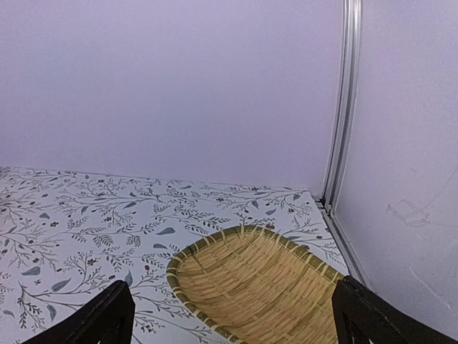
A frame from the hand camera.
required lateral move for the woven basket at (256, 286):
right
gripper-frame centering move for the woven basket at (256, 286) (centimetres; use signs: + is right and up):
3, -16
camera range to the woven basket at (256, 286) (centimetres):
27
